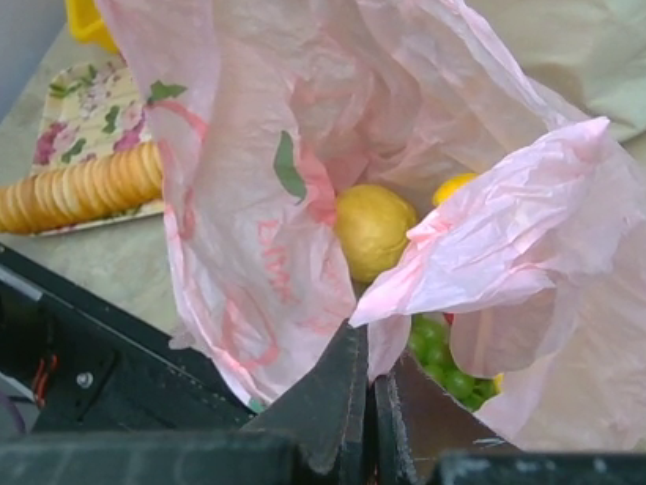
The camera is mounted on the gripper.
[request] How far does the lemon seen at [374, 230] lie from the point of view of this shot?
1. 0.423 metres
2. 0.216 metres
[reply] 1
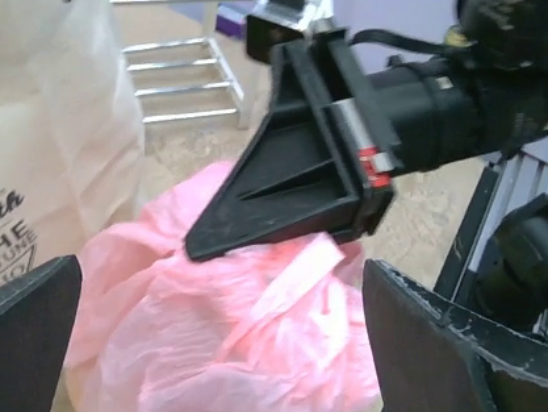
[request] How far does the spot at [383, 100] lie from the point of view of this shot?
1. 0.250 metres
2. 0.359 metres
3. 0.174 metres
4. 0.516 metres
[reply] 1
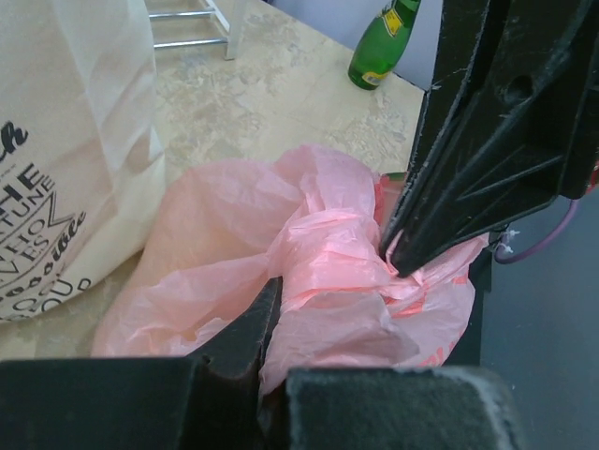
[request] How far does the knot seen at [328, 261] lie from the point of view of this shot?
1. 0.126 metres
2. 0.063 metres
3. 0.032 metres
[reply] 1
